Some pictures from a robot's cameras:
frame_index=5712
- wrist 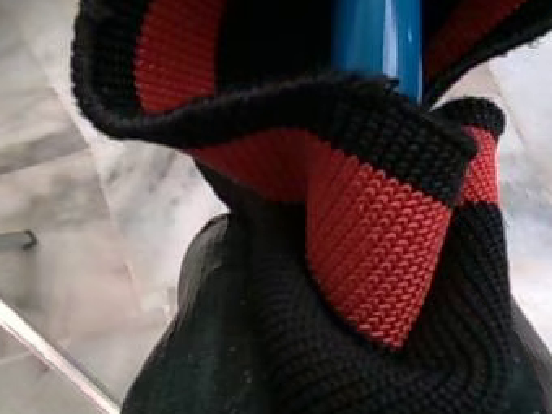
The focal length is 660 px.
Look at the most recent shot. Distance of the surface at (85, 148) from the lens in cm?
109.9
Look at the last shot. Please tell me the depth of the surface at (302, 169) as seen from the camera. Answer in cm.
6.1
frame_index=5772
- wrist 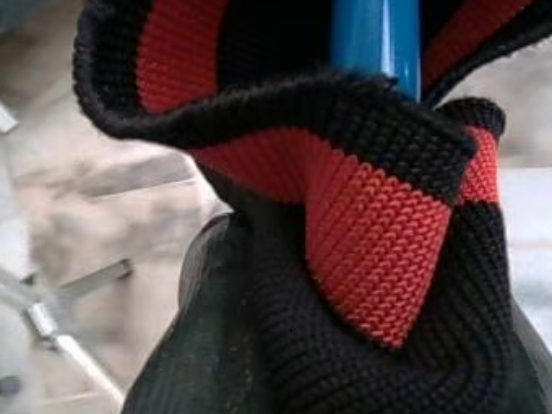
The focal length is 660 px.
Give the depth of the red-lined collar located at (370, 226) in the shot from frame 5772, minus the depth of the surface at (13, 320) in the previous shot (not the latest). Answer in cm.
-66.3
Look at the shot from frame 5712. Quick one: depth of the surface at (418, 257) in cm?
5.7
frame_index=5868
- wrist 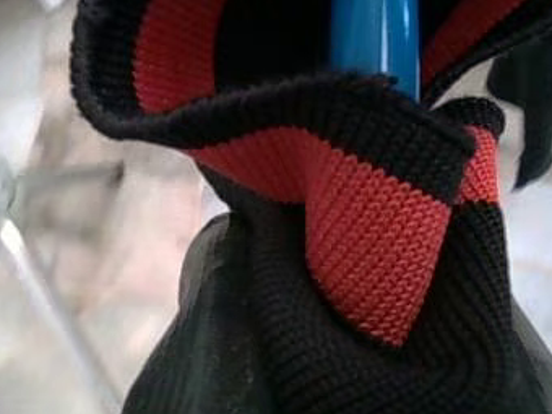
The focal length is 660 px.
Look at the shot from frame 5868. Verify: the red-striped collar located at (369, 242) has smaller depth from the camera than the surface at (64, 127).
Yes
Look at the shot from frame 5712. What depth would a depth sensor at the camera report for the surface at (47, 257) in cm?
100.8
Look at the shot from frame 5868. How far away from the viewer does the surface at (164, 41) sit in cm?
7.0
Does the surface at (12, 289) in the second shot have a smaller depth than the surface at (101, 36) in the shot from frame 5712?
No
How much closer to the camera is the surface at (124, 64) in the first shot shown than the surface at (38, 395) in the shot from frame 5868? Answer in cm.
77.3
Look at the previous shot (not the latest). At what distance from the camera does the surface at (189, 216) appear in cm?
102.0
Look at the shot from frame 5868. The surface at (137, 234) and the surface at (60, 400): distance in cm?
23.8
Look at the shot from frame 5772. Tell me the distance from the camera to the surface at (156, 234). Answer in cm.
102.1
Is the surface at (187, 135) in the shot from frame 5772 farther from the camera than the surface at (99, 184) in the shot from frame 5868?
No
